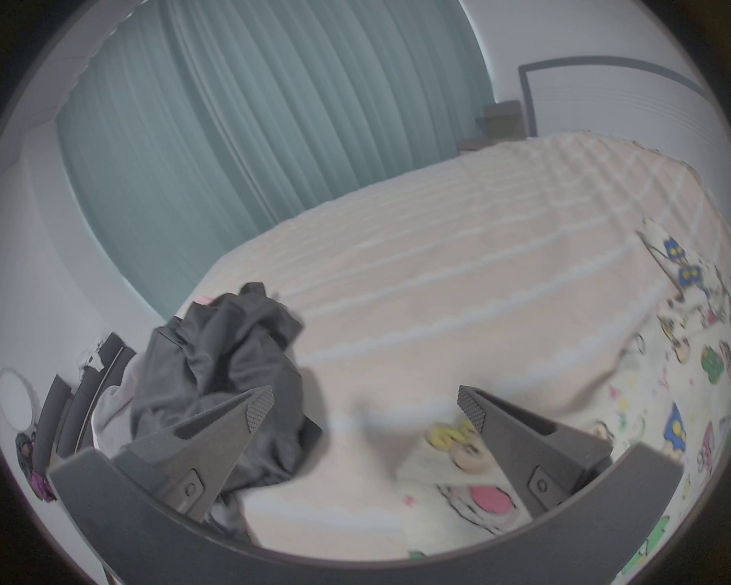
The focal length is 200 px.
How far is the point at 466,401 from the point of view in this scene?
8.2 cm

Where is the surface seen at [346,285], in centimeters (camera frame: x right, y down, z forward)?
(-2.8, -1.1, 30.6)

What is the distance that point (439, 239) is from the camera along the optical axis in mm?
308

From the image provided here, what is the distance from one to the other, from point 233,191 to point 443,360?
56.06 inches

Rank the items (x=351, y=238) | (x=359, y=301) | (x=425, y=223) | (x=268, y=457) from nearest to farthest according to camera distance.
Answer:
(x=268, y=457) < (x=359, y=301) < (x=425, y=223) < (x=351, y=238)

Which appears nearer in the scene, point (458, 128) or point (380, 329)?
point (380, 329)

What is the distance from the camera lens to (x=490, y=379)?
13.3cm

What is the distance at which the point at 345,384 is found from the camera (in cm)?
18.1

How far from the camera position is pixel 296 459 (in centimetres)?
11.5

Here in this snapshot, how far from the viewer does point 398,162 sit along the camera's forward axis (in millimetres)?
1098

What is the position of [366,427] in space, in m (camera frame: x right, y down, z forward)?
(0.002, 0.110, 0.143)

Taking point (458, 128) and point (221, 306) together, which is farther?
point (458, 128)

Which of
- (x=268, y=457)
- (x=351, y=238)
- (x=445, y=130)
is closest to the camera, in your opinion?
(x=268, y=457)

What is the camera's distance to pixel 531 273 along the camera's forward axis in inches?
7.31

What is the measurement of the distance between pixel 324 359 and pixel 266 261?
463mm

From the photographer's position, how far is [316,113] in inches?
33.97

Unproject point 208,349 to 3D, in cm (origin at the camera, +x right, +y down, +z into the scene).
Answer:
(-16.5, 5.9, 17.2)

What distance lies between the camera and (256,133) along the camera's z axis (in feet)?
2.820

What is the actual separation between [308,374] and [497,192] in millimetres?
509

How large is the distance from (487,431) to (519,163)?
0.779 m

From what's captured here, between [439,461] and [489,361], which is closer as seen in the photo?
[439,461]

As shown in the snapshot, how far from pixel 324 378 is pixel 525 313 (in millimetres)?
212

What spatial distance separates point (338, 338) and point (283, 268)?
0.306 m
